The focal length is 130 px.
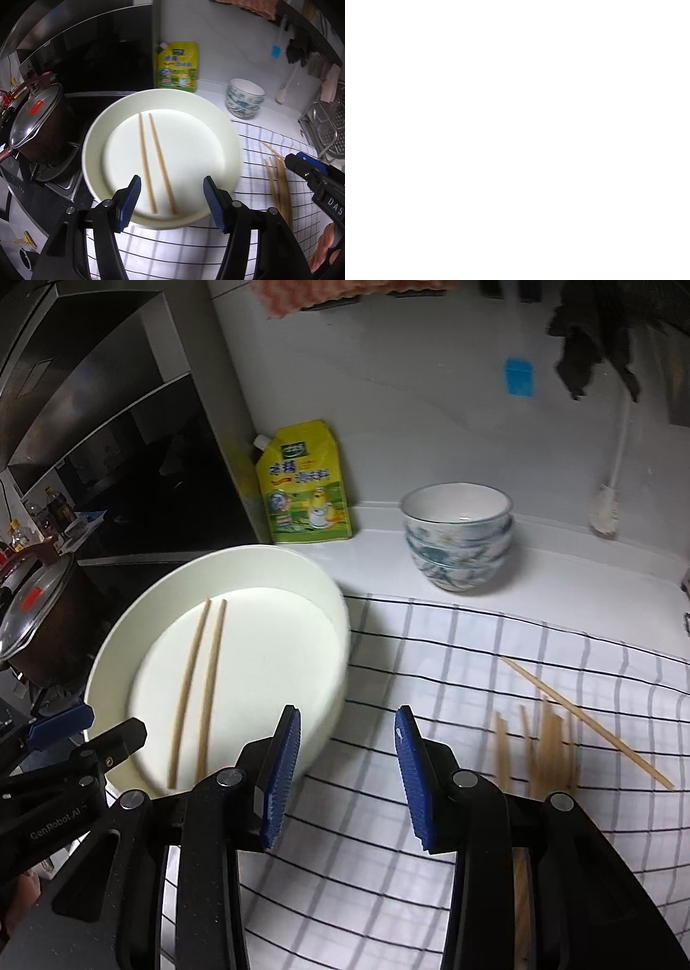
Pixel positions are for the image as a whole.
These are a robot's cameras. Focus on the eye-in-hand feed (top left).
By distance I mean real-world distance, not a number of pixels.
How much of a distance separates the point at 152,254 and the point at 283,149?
45.9 cm

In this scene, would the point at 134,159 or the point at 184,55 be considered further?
the point at 184,55

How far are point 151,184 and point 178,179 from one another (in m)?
0.05

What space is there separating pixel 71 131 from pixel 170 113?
25.3cm

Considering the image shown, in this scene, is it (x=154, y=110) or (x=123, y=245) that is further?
(x=154, y=110)

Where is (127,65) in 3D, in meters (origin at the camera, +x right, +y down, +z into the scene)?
(-0.136, -0.241, 0.331)

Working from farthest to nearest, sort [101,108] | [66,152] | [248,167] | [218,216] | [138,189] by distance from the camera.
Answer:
1. [101,108]
2. [248,167]
3. [66,152]
4. [138,189]
5. [218,216]

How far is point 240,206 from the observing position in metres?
0.07

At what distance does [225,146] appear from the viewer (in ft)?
0.89

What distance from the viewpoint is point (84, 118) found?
0.952 ft

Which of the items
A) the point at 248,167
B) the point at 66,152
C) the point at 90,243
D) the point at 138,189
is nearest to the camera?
the point at 138,189

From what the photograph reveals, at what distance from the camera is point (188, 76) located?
1.286ft

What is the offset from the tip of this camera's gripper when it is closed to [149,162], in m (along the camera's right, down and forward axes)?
(-0.044, 0.000, 0.127)

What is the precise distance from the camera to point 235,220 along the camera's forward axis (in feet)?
0.20

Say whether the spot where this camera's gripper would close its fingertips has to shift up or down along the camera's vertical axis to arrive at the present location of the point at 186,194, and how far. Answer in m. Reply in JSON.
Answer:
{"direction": "down", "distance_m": 0.055}

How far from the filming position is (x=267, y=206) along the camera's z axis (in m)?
0.23

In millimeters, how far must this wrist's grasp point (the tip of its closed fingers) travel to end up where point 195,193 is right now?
118

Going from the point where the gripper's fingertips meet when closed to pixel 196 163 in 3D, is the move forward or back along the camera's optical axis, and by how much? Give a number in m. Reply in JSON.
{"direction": "forward", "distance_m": 0.130}

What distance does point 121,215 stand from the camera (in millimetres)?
67

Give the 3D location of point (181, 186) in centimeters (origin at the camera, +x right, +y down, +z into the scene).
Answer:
(1.8, 7.7, 23.2)

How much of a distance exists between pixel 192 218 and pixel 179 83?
0.39 meters

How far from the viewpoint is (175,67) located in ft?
1.23

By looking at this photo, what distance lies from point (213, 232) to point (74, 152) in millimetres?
333

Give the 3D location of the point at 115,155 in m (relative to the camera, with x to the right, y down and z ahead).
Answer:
(-0.121, 0.022, 0.262)

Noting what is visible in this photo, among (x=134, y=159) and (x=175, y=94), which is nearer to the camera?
(x=134, y=159)

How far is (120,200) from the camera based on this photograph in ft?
0.26

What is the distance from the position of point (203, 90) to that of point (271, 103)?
0.982 ft
